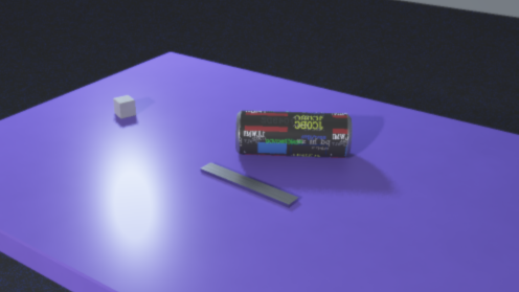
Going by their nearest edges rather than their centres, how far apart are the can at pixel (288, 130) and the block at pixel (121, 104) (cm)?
around 16.5 cm
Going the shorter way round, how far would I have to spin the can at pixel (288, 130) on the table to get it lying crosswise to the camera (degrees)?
around 2°
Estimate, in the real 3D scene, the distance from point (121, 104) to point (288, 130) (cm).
around 24.9 cm
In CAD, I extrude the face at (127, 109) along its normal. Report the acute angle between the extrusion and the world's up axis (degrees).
around 90°
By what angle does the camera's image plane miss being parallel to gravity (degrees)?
around 27°
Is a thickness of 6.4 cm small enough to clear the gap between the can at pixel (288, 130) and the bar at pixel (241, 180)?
no
